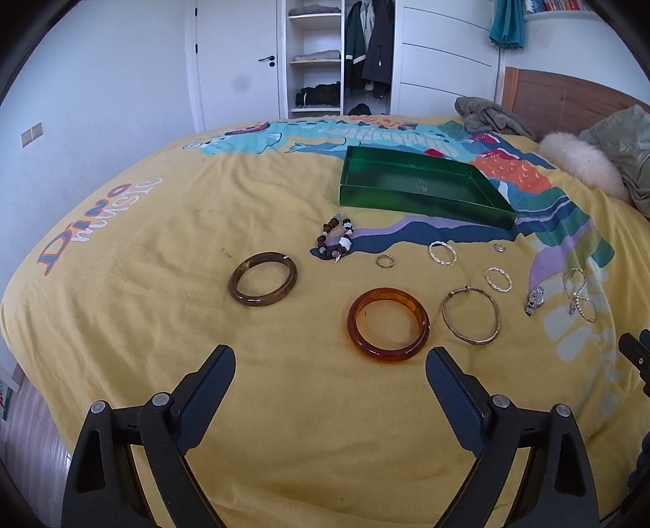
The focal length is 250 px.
From this vantage point, how far off is the point at column 402, row 449?
=> Approx. 5.7 inches.
Tell me the distance from the camera to the grey garment at column 487, row 115.
=> Approx. 26.7 inches.
How far into the scene is the empty green tray at column 410, row 198, counting from the camera?
=> Approx. 13.4 inches.
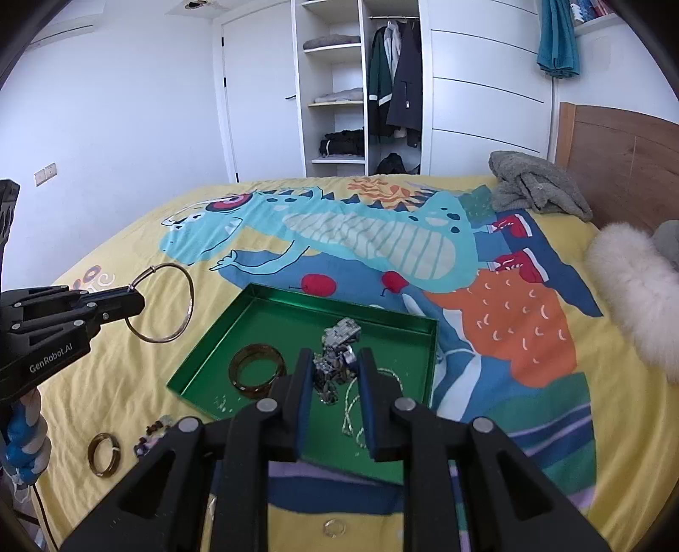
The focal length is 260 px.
From this vantage point, how far off is the point at column 492, row 284?
=> Approx. 15.9 inches.
Tell me the distance from the camera to the green tray at column 200, row 361.
=> Approx. 12.5 inches.
How far into the scene is the point at column 374, row 398, counting from the camera?
=> Approx. 3.2 inches.
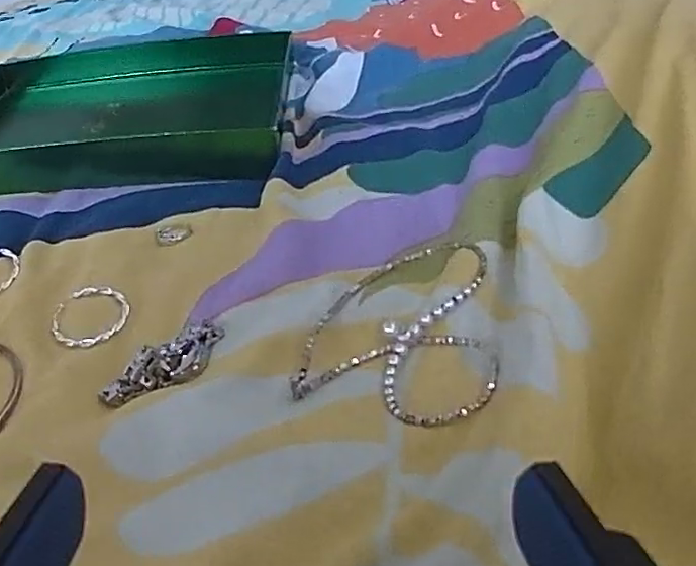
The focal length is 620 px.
From this vantage point, how far off is the point at column 604, row 353?
=> Approx. 8.4 inches.
Tell me the distance from the camera to the watch at column 162, row 369.
=> Approx. 9.8 inches.
How far into the scene is the point at column 655, row 290, counting from the camera?
=> Approx. 7.9 inches.
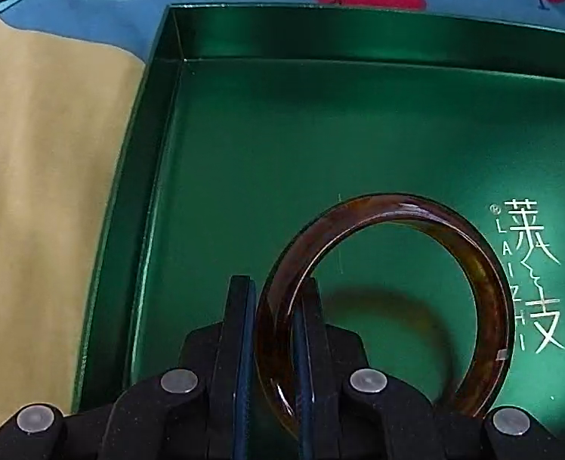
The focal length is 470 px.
From this vantage point, how far off is the shallow green tray at column 429, row 46?
=> Approx. 7.7 inches.
Tell me the distance from the camera to the point at column 434, row 185.
=> Approx. 7.0 inches.
How far into the scene is the point at column 196, row 228, counting from the camera?
=> Approx. 6.7 inches.
